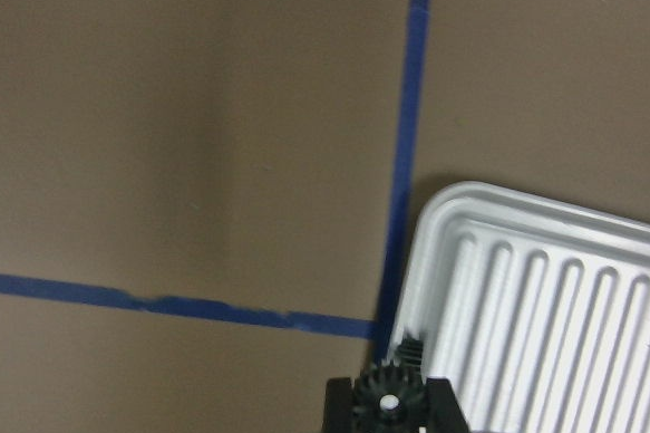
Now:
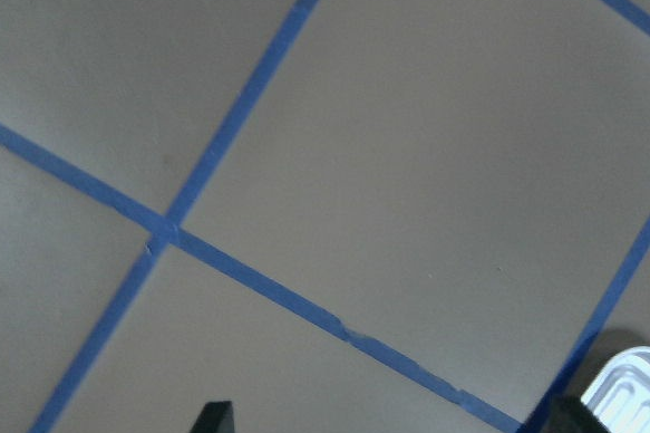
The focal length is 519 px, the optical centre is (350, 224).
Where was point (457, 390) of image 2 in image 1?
[285, 314]
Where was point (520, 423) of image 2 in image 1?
[367, 321]
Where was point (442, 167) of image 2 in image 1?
[155, 93]
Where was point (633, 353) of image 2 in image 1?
[450, 196]
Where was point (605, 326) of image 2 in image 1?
[413, 180]
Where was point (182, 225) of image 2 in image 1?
out of view
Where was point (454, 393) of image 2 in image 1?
[282, 317]
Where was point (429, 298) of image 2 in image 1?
[209, 233]
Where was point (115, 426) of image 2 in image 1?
out of view
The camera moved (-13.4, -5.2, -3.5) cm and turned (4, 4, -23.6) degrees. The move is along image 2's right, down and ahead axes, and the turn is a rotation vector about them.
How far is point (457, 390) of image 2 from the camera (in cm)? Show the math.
Same point in image 1: (285, 314)
Lens distortion: small
Corrected for the turn = (285, 314) rotated by (-4, -4, 23.6) degrees = (209, 310)
Parallax in x = 209 - 457 = -248 px
Pixels from centre = 209 - 350 = -141 px
Depth = (focal length · move right - pixels from centre · move ahead) / parallax = (519 · (-13.4) - (-141) · (-3.5)) / (-248) = (-6954.6 - 493.5) / (-248) = -7448.1 / (-248) = 30.0 cm
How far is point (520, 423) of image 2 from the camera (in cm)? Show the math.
Same point in image 1: (367, 321)
Lens distortion: small
Corrected for the turn = (367, 321) rotated by (-4, -4, 23.6) degrees = (283, 350)
Parallax in x = 283 - 520 = -237 px
Pixels from centre = 283 - 350 = -67 px
Depth = (focal length · move right - pixels from centre · move ahead) / parallax = (519 · (-13.4) - (-67) · (-3.5)) / (-237) = (-6954.6 - 234.5) / (-237) = -7189.1 / (-237) = 30.3 cm
